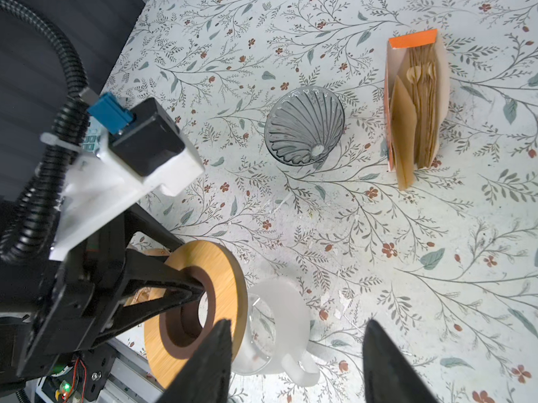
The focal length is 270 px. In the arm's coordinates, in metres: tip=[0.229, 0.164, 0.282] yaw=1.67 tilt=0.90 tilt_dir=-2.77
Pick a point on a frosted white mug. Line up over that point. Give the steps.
Frosted white mug: pixel (280, 317)
Going straight down, the gripper lands at: (366, 308)
Offset right in the picture ≈ -0.087 m
Offset up in the picture ≈ -0.006 m
Picture right, in the arm's axes = (cos(yaw), sin(yaw)) = (cos(1.67), sin(1.67)) = (-0.099, 0.995)
Picture up, in the arm's axes = (-sin(yaw), cos(yaw)) = (-0.995, -0.099)
Move = offset right × picture right + offset up × picture up = -0.087 × (-0.099, 0.995) + (-0.006) × (-0.995, -0.099) = (0.015, -0.086) m
Target = tip + move = (0.229, 0.164) + (0.015, -0.086) = (0.244, 0.078) m
Length of the move = √(0.015² + (-0.086)²) = 0.087 m
Lined up to begin with (within 0.02 m)? 0.087 ≥ 0.02, so no
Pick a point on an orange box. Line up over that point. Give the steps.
Orange box: pixel (417, 114)
Going straight down, the gripper lands at: (366, 308)
Offset right in the picture ≈ 0.085 m
Offset up in the picture ≈ 0.198 m
Picture right, in the arm's axes = (cos(yaw), sin(yaw)) = (cos(1.67), sin(1.67)) = (-0.099, 0.995)
Picture up, in the arm's axes = (-sin(yaw), cos(yaw)) = (-0.995, -0.099)
Move = offset right × picture right + offset up × picture up = 0.085 × (-0.099, 0.995) + 0.198 × (-0.995, -0.099) = (-0.205, 0.065) m
Target = tip + move = (0.229, 0.164) + (-0.205, 0.065) = (0.024, 0.229) m
Length of the move = √((-0.205)² + 0.065²) = 0.215 m
Lined up to begin with (within 0.02 m)? 0.215 ≥ 0.02, so no
